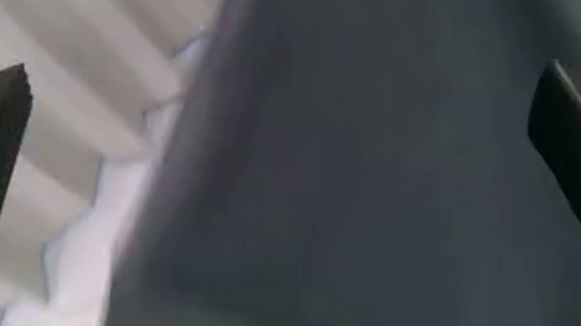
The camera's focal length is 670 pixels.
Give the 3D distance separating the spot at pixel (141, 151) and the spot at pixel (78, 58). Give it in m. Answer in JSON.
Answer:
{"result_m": 0.29}
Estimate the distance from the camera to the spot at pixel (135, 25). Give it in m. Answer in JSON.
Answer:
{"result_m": 1.44}
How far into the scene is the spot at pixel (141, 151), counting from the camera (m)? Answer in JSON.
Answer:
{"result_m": 1.55}
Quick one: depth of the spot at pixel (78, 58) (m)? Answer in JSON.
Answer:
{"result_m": 1.36}
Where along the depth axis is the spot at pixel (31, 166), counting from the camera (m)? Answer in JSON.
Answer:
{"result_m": 1.34}
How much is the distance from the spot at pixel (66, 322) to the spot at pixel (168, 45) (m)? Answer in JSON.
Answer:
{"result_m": 0.71}
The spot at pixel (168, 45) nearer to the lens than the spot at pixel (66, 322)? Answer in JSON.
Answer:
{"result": false}
